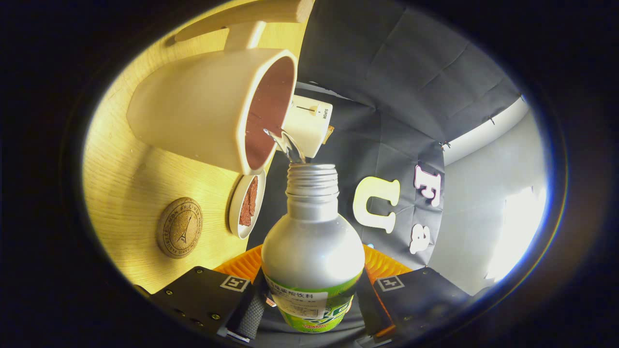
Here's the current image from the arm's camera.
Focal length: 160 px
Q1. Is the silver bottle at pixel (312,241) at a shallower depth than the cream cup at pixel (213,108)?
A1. no

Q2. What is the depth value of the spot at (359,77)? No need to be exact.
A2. 735 millimeters

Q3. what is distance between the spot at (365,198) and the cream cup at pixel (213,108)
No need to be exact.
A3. 802 millimeters

